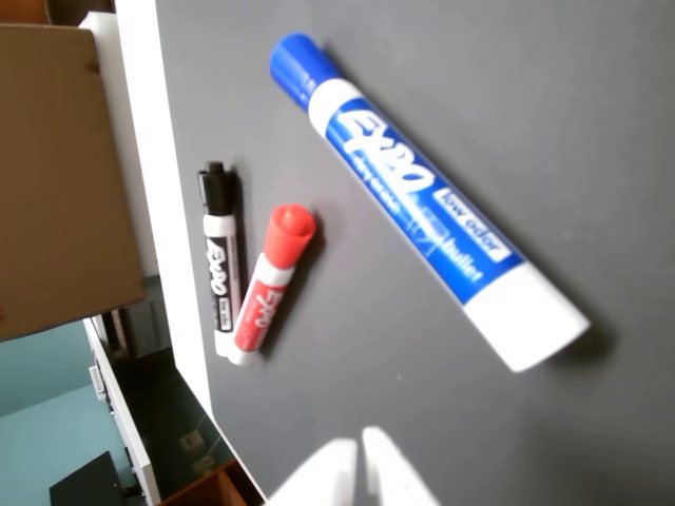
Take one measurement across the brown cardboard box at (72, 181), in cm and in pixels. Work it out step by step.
Actual size ≈ 44.8 cm
Opposite edges: (72, 27), (72, 320)
Apparent size = 320 - 27 = 293 px
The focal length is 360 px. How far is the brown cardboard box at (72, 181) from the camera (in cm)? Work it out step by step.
Depth = focal length * actual size / apparent size = 360 * 44.8 / 293 = 55.0 cm
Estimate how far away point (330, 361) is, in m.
0.171
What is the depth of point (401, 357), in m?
0.134
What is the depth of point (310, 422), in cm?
20.3
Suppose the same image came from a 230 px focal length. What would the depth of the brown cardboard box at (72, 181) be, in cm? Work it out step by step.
Depth = focal length * actual size / apparent size = 230 * 44.8 / 293 = 35.2 cm
